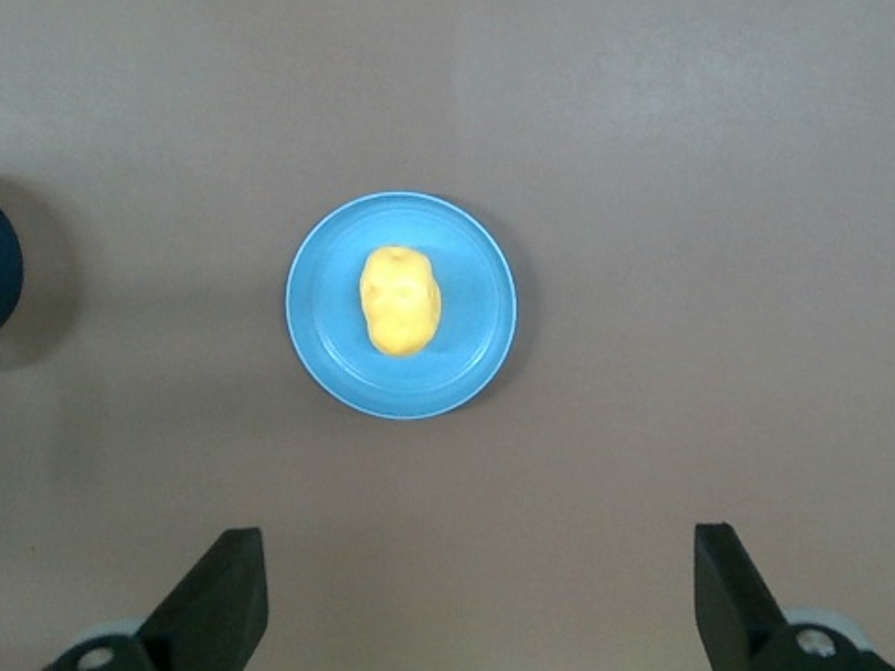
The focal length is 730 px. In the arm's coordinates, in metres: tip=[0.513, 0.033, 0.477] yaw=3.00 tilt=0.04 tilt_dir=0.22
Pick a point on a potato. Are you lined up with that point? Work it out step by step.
Potato: pixel (400, 300)
Where the gripper would land: (531, 269)
Error right in the image ≈ -0.103 m
Error up in the image ≈ -0.016 m
Image right, in the arm's axes = (cos(yaw), sin(yaw)) = (cos(3.00), sin(3.00)) = (-0.990, 0.141)
Image up, in the arm's axes = (-sin(yaw), cos(yaw)) = (-0.141, -0.990)
Move = error right · image right + error up · image up = -0.103 · (-0.990, 0.141) + (-0.016) · (-0.141, -0.990) = (0.104, 0.001) m
Goal = tip + move = (0.513, 0.033) + (0.104, 0.001) = (0.617, 0.034) m
Length of the move = √(0.104² + 0.001²) = 0.104 m
Lined up (within 0.02 m)? 0.104 ≥ 0.02, so no
